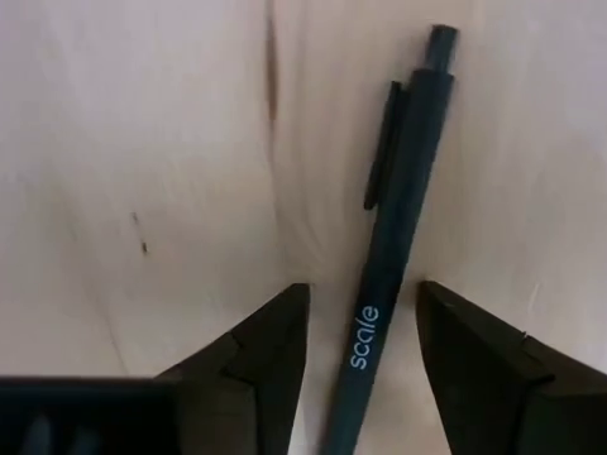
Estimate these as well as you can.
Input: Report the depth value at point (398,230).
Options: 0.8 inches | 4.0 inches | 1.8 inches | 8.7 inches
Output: 4.0 inches
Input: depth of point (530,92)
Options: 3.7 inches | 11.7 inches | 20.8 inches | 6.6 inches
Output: 3.7 inches
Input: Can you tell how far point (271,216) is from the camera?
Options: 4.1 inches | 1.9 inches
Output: 4.1 inches
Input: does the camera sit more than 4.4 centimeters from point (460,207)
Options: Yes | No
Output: Yes
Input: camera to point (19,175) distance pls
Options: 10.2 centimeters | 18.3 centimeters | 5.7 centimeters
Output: 10.2 centimeters
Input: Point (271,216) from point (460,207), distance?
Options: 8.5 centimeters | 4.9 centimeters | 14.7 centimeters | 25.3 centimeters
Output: 4.9 centimeters
